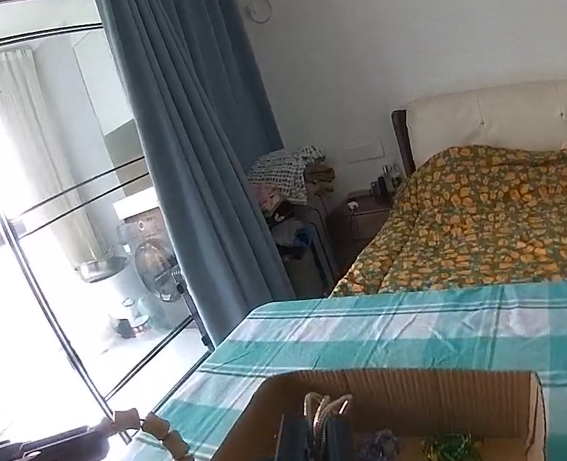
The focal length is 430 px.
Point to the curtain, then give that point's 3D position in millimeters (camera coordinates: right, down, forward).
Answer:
(180, 121), at (-463, -502, 1862)

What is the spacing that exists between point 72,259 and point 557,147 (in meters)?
3.169

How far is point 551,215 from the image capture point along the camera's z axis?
1475 millimetres

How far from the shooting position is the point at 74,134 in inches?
115.09

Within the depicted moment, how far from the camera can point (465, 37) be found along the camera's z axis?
2011 millimetres

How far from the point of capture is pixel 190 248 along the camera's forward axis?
1912 millimetres

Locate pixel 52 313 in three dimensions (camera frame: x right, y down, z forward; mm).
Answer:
(-936, 291, 1525)

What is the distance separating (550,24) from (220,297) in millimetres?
2213

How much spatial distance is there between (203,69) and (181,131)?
21.71 inches

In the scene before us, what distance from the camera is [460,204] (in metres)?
1.814

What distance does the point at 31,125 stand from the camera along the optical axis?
2.771 m

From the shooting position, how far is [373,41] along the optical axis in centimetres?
226.8

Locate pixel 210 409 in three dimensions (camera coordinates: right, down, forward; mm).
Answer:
(-111, 259, 582)

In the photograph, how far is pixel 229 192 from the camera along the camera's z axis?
201.2 centimetres

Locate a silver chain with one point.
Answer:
(321, 422)

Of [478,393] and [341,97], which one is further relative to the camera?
[341,97]

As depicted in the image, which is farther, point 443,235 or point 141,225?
point 141,225

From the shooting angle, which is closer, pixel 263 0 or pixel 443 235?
pixel 443 235

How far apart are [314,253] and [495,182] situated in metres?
1.105
